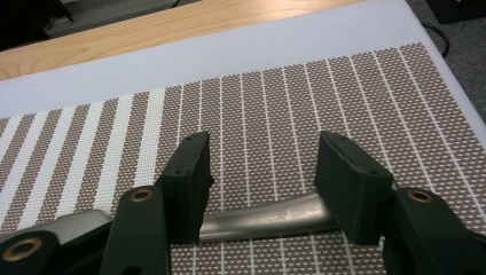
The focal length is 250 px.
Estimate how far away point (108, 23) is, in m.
1.455
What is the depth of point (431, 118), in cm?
11.9
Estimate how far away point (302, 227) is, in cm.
10.4
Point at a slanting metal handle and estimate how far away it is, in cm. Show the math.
Pixel: (296, 214)
Edge pixels: (265, 204), (269, 236)
Span in pixels = sqrt((269 - 265)**2 + (236 - 204)**2) = 32 px
Real span ~ 1.3 cm
Distance from the camera = focal length * real span / span in pixels = 250 * 1.3 / 32 = 10.2 cm
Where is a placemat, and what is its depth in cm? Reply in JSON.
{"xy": [83, 151], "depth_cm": 15.7}
